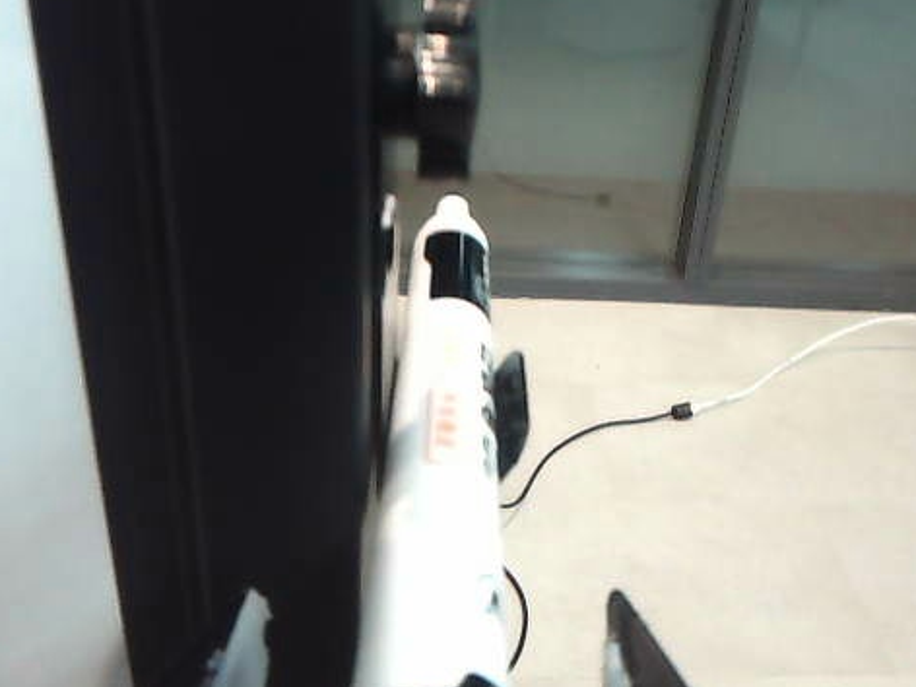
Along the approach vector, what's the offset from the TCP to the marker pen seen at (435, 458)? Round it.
2 centimetres
